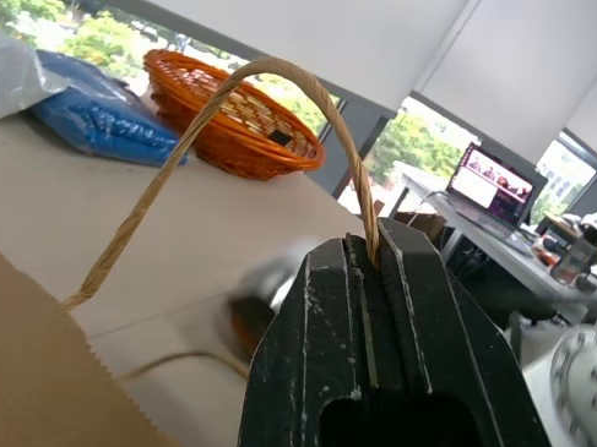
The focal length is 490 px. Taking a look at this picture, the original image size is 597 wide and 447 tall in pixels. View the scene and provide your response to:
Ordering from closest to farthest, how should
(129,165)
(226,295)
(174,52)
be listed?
(226,295) < (129,165) < (174,52)

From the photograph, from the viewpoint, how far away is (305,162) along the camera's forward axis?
60.9 centimetres

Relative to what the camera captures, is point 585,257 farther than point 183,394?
Yes

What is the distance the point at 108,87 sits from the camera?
1.611ft

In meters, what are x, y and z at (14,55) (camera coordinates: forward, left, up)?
(0.394, 0.230, 0.136)

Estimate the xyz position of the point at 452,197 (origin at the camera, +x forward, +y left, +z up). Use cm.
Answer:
(152.3, -49.2, 8.3)

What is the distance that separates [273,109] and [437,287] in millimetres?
711

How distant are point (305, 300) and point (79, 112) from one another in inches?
16.56

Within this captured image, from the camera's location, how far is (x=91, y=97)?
0.45 m

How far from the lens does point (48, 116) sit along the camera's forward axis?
431mm

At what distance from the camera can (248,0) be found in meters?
0.89

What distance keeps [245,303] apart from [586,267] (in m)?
1.26

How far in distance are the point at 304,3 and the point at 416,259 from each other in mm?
1019

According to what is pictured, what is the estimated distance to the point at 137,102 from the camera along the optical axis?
0.53m

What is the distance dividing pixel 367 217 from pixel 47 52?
0.51 m

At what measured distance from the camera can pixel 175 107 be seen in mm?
556

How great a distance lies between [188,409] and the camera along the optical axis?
27.4 cm

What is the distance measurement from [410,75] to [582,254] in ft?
2.36

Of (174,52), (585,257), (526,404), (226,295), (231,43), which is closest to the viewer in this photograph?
(526,404)

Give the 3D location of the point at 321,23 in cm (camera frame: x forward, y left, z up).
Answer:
(105.6, -5.2, 44.2)

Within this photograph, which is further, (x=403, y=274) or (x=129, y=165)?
(x=129, y=165)

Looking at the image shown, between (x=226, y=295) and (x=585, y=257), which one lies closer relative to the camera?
(x=226, y=295)

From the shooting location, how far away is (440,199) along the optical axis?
145.7cm
